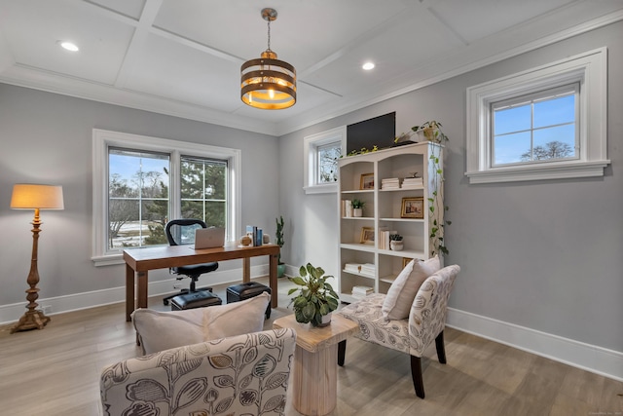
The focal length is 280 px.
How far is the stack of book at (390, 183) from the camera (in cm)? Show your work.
Edges: (381, 184), (400, 183)
Real span ≈ 21.2 cm
Apparent span = √((400 - 381)² + (184 - 183)²) = 19 px
Depth = focal length · real span / apparent span = 280 · 21.2 / 19 = 312.4 cm
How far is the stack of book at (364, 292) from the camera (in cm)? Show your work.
Edges: (351, 292), (373, 292)
Real span ≈ 27.0 cm
Apparent span = 373 - 351 = 22 px
Depth = focal length · real span / apparent span = 280 · 27.0 / 22 = 343.6 cm
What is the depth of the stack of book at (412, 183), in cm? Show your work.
Edges: (401, 183), (423, 182)
Real span ≈ 22.5 cm
Apparent span = √((423 - 401)² + (183 - 182)²) = 22 px
Depth = focal length · real span / apparent span = 280 · 22.5 / 22 = 286.4 cm
